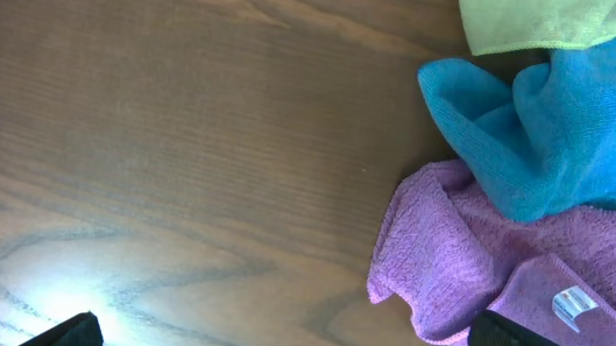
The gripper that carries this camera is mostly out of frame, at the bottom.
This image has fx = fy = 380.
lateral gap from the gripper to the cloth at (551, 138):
right by 169 mm
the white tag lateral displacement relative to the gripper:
right by 218 mm
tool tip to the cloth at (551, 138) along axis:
159 mm
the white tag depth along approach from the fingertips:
151 mm
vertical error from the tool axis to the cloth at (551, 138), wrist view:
up by 10 mm
